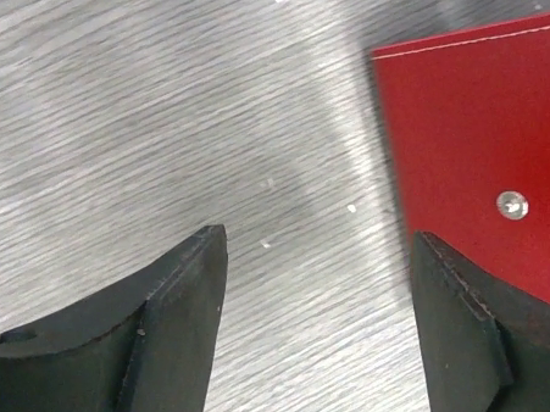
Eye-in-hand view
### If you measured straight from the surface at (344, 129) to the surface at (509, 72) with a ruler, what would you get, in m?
approximately 0.070 meters

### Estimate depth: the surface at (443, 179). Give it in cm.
approximately 16.1 centimeters

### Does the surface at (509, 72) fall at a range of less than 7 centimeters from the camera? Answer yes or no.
no

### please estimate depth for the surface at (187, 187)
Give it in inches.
approximately 7.3 inches

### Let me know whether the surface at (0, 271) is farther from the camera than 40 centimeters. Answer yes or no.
no

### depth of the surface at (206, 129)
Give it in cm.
approximately 18.2 centimeters

